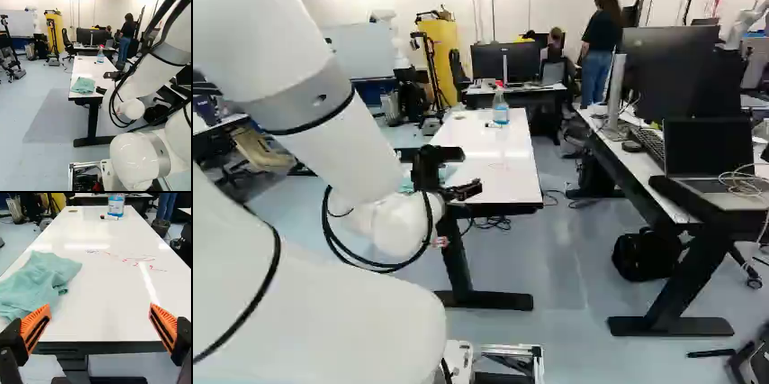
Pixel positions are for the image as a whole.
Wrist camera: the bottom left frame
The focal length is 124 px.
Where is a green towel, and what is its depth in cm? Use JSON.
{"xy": [37, 282], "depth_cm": 30.5}
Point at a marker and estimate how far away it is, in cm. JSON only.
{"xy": [109, 218], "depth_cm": 81.5}
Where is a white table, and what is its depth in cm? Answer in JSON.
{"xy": [98, 285], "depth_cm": 33.5}
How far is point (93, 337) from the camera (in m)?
0.23
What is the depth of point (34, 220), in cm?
339.0
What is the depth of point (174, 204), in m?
2.51
